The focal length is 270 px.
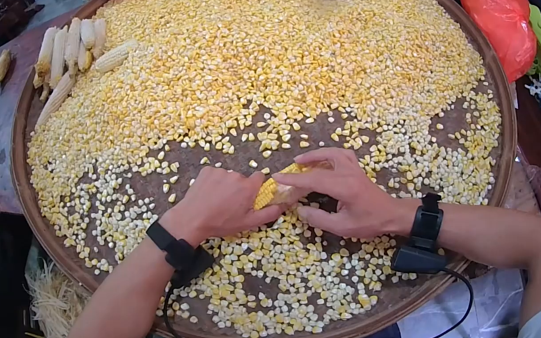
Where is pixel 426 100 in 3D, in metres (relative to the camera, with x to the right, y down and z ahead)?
(0.304, -0.123, 0.457)

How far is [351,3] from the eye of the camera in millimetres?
572

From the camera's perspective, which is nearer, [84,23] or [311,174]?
[311,174]

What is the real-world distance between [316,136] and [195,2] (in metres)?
0.463

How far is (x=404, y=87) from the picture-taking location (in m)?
0.474

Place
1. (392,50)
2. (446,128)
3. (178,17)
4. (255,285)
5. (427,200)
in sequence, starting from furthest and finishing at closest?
(178,17) > (392,50) > (446,128) > (255,285) > (427,200)

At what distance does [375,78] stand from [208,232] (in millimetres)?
406

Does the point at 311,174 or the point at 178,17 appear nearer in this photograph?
the point at 311,174

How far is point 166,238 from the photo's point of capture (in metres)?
0.308

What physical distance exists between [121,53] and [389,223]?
0.632 meters

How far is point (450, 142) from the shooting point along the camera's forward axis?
422mm

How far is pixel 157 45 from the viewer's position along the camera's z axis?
49.4 cm

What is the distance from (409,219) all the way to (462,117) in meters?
0.288

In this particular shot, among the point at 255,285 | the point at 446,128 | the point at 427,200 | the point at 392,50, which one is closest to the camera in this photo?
the point at 427,200

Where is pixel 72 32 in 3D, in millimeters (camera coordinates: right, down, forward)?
(-563, -357, 544)

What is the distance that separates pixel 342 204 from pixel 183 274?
0.229m

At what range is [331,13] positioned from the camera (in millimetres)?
535

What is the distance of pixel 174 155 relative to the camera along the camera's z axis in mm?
449

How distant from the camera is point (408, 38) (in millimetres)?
479

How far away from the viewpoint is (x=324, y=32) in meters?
0.500

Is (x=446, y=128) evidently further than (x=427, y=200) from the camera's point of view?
Yes

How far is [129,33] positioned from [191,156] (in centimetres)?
41.6

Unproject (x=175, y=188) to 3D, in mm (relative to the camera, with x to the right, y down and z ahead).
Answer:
(-153, 35, 426)
